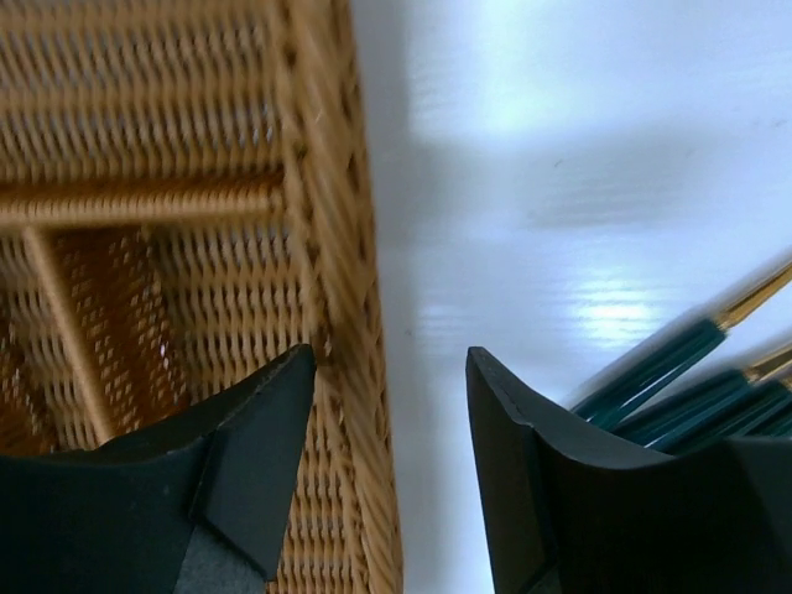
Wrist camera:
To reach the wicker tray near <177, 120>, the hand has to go left.
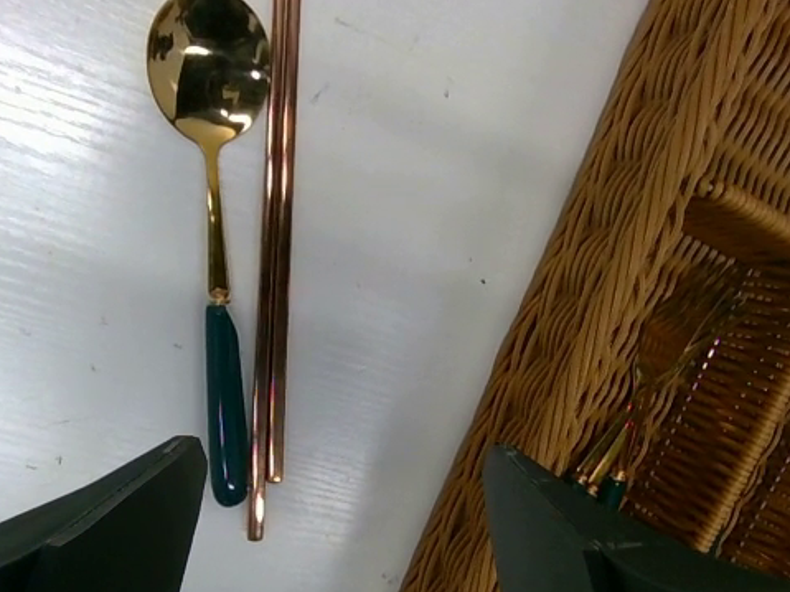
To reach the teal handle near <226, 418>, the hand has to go left.
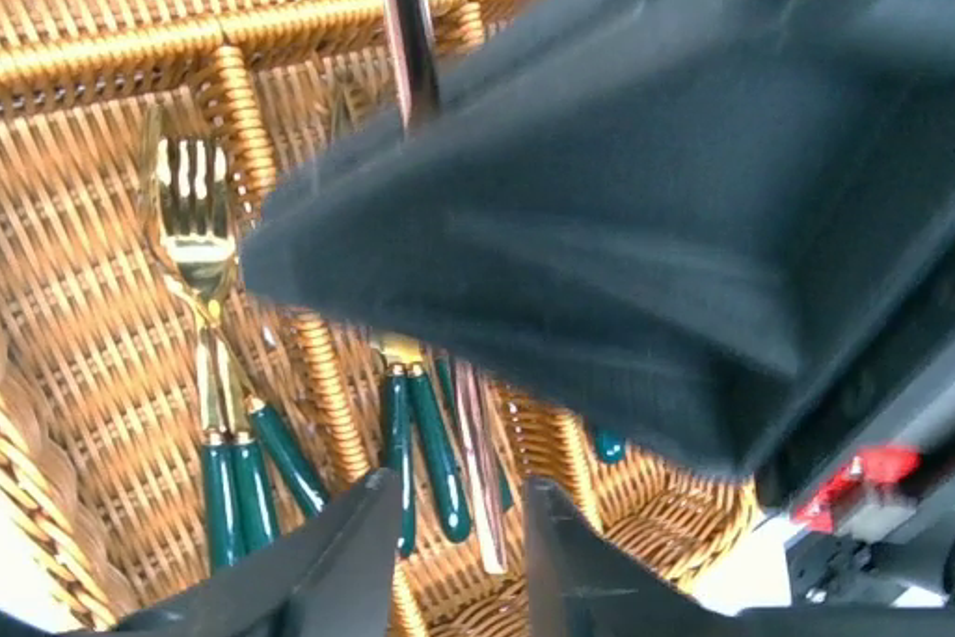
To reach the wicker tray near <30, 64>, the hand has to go left.
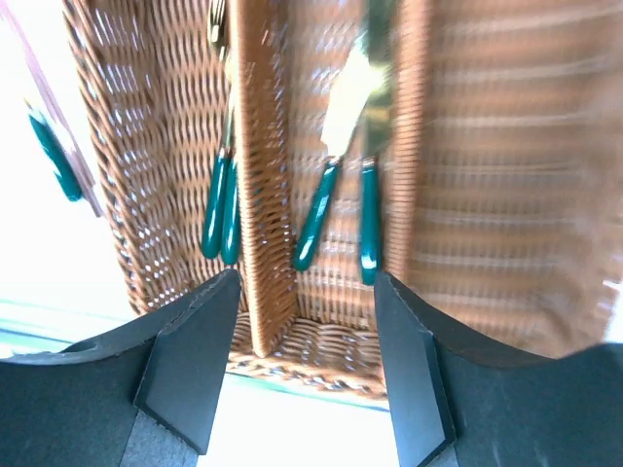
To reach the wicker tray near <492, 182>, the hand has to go right.
